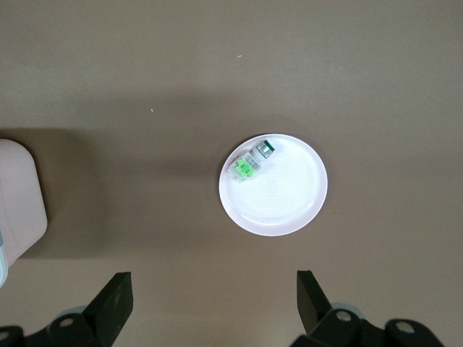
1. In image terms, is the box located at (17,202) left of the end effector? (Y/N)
Y
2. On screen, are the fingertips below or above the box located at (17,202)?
below
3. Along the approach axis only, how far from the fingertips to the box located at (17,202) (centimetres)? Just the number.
27.0
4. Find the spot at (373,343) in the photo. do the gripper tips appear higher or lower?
higher
